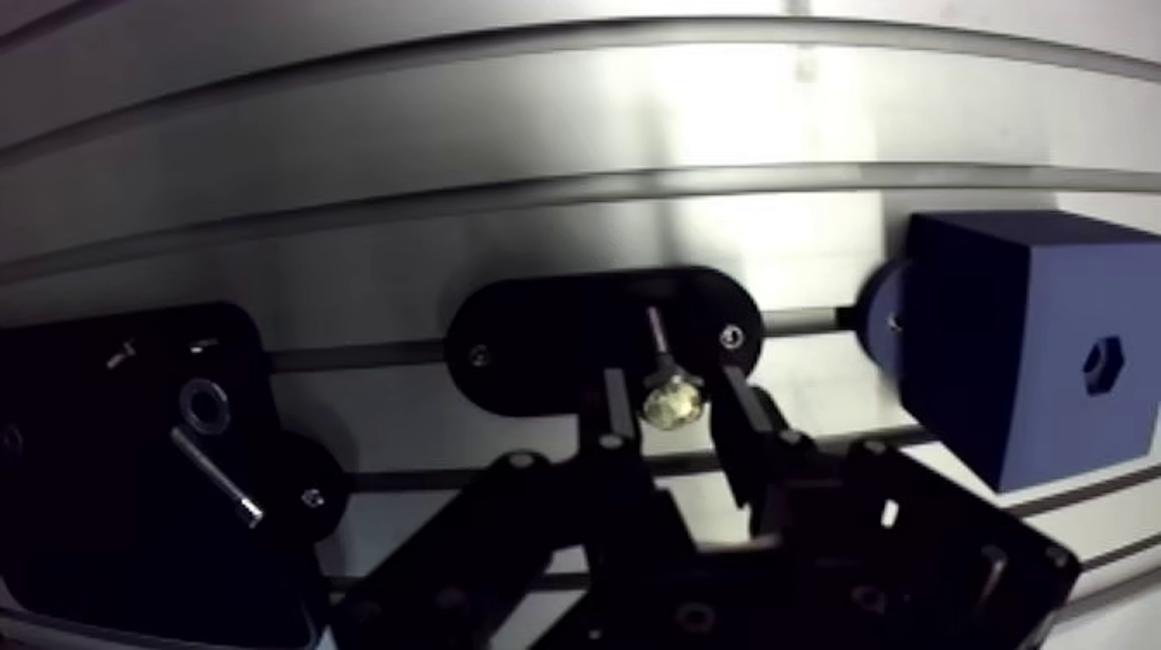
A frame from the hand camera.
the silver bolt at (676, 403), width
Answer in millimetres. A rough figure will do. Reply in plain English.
Just about 15 millimetres.
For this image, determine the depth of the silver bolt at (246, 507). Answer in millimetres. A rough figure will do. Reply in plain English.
224 millimetres from the camera.
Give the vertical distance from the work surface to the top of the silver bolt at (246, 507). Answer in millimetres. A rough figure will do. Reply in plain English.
It reaches 19 millimetres.
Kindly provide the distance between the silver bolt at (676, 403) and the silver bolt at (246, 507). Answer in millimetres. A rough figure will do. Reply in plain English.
Looks like 163 millimetres.
